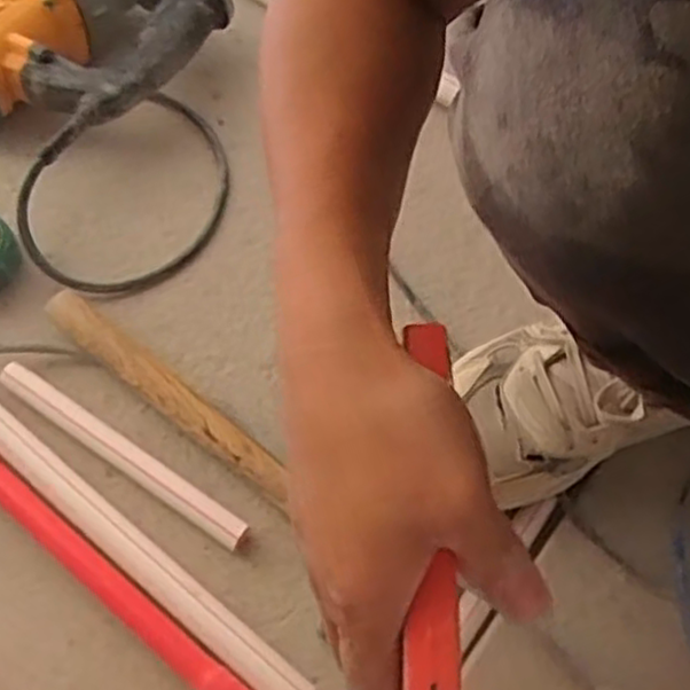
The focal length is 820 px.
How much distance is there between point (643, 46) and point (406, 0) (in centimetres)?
22.9

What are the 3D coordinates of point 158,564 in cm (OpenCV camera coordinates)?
(-11.9, 13.9, 51.8)

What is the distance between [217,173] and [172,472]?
0.271 metres

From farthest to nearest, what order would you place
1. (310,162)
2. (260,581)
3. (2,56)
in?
(2,56)
(260,581)
(310,162)

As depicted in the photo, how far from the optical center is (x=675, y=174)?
0.584 feet

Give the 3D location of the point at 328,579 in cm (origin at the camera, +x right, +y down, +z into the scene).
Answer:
(-0.7, 8.5, 29.8)

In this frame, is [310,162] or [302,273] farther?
[310,162]

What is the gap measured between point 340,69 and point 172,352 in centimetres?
32.5

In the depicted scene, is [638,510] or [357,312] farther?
[638,510]

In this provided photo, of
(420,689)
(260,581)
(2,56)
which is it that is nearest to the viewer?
(420,689)

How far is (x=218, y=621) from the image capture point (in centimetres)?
50.3

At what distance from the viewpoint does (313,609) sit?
53.8 cm

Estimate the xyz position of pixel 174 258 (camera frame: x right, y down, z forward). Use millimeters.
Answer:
(-140, -71, 661)

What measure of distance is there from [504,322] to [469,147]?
45.7 centimetres

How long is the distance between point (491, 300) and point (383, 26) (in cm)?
35.0

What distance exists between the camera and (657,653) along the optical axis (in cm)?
52.8

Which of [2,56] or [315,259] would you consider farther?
[2,56]

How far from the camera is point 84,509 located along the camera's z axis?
0.545m

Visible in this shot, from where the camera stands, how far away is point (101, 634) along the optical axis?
519 mm

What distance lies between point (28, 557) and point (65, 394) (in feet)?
0.377

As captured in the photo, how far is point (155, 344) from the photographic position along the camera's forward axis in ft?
2.018

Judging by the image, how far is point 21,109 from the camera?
67.9cm

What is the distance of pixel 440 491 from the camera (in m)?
0.287
